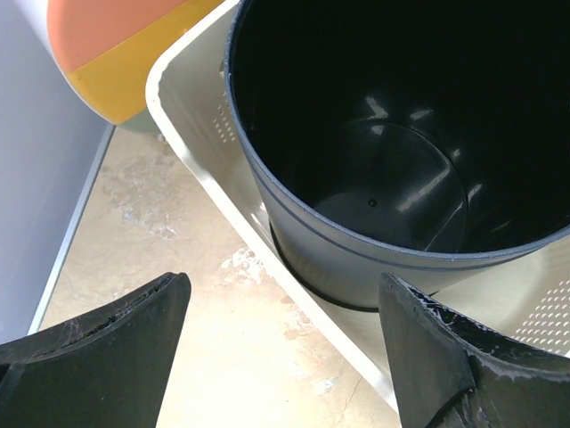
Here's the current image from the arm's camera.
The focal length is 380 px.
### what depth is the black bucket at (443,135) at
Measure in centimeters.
Roughly 41 cm.

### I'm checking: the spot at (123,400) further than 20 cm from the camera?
Nope.

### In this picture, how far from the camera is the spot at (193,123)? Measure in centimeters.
Roughly 35 cm.

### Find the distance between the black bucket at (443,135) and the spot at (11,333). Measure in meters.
Roughly 0.55 m.

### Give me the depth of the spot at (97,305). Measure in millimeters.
Roughly 443 mm.

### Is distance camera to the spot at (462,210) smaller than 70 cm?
Yep.

